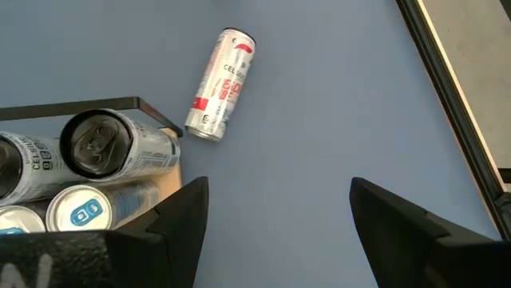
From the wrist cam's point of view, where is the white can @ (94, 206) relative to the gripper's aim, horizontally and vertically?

Left by 146 mm; down by 67 mm

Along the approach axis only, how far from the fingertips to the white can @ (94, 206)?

About 82 mm

